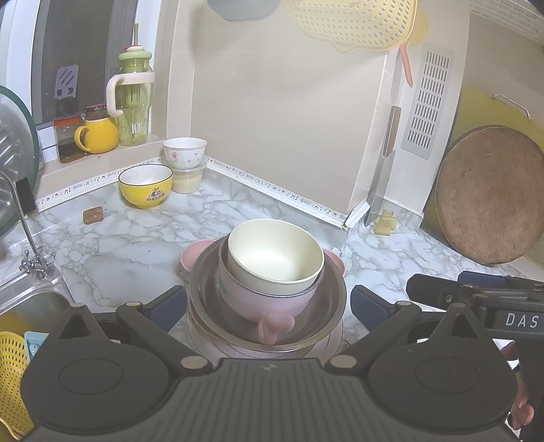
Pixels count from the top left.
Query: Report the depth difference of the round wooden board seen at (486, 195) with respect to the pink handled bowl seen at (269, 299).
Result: It's 0.218 m deeper.
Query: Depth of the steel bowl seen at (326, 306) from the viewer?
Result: It's 0.296 m away.
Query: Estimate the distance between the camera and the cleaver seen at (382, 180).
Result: Around 0.577 m.
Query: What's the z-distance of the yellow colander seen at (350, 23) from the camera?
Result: Roughly 0.272 m.
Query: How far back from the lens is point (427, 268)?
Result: 0.504 m from the camera.
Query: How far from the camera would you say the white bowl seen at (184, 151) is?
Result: Roughly 0.557 m.
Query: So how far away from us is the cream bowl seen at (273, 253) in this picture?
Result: I'd estimate 0.346 m.
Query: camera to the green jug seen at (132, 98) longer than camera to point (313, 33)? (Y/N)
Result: Y.
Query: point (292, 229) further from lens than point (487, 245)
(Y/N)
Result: N.
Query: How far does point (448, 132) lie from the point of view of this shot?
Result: I'd estimate 0.488 m.
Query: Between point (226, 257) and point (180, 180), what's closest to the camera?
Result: point (226, 257)
